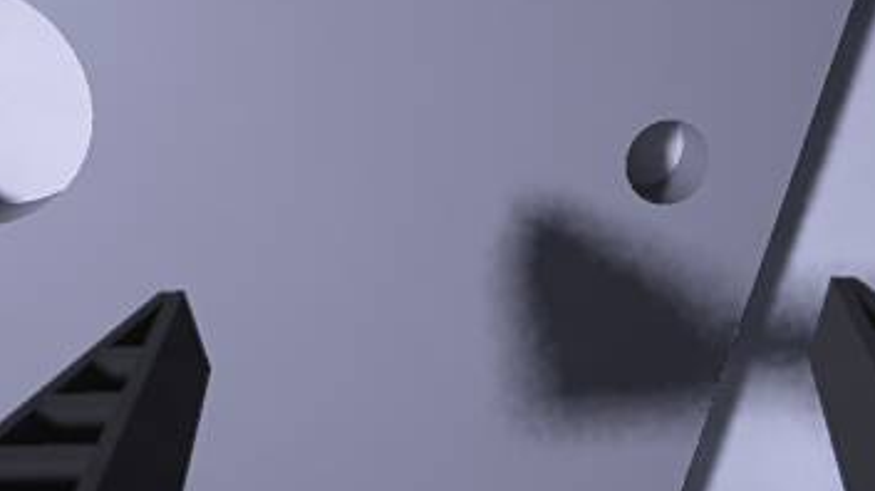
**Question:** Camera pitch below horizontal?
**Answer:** 72 degrees

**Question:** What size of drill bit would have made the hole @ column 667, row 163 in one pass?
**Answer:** 1.9cm

